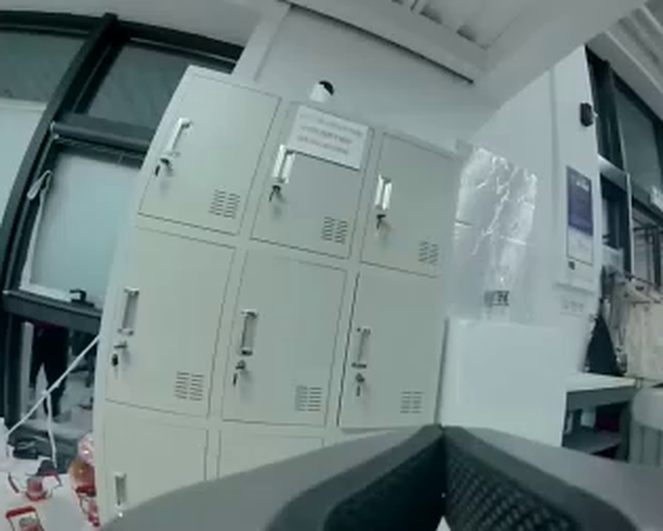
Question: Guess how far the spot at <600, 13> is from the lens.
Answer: Its depth is about 83.4 cm.

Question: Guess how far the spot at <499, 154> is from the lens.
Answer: Its depth is about 161.4 cm.

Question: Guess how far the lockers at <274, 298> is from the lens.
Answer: Its depth is about 83.9 cm.

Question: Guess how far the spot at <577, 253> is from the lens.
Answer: Its depth is about 161.6 cm.

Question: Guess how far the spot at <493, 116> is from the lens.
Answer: Its depth is about 165.0 cm.

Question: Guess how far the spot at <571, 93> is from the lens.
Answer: Its depth is about 187.2 cm.

